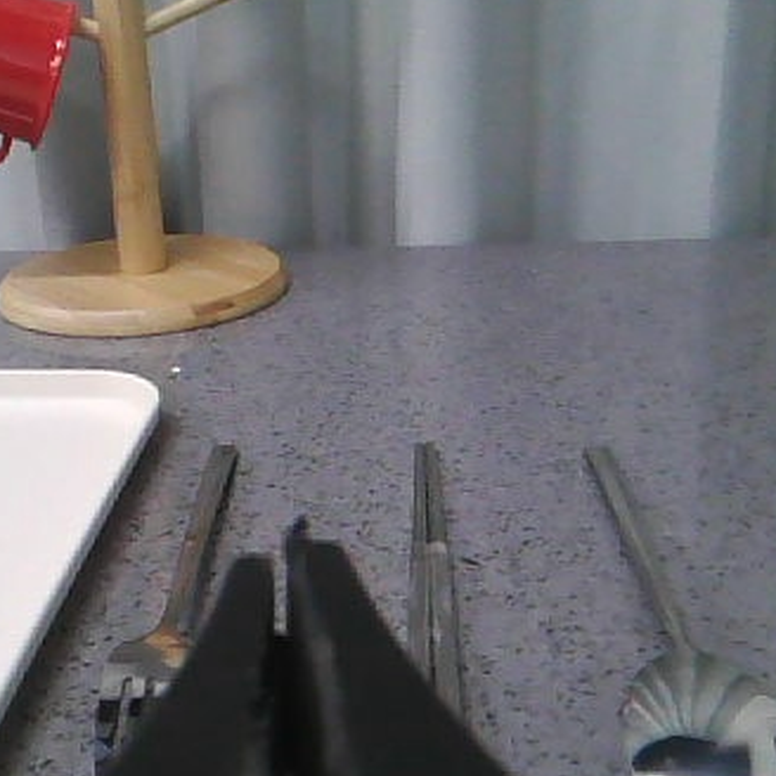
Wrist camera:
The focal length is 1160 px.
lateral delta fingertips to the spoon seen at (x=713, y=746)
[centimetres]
right by 9.1

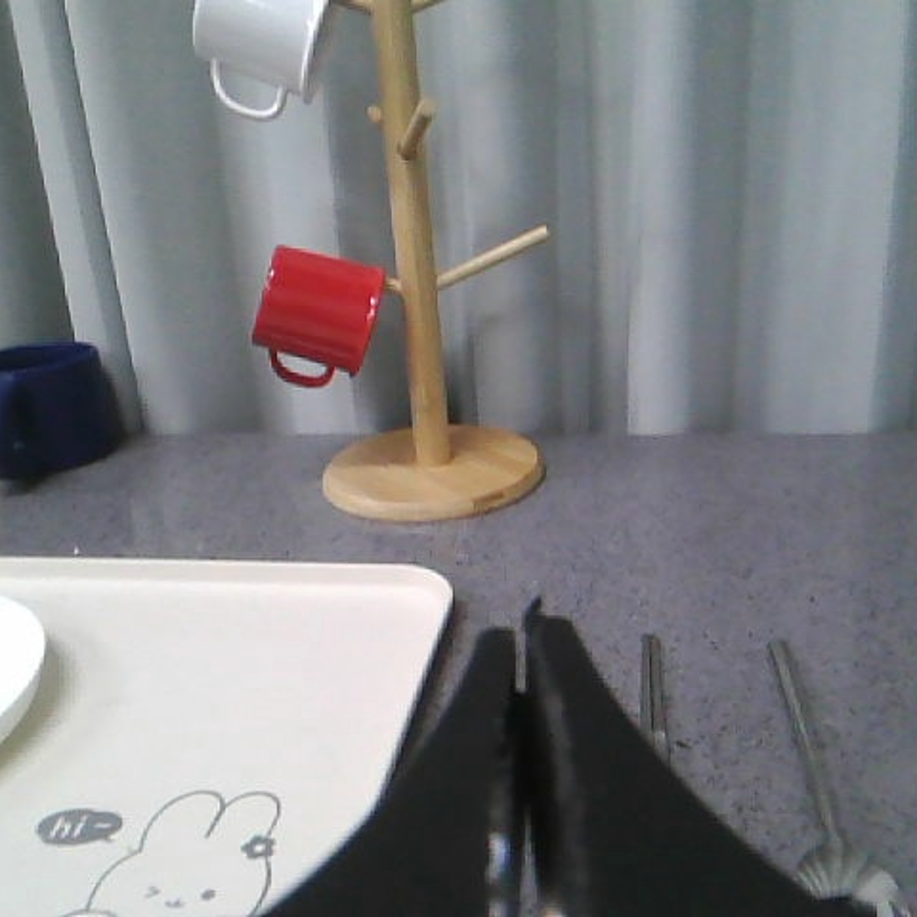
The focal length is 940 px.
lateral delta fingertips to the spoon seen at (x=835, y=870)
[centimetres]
right by 10.1

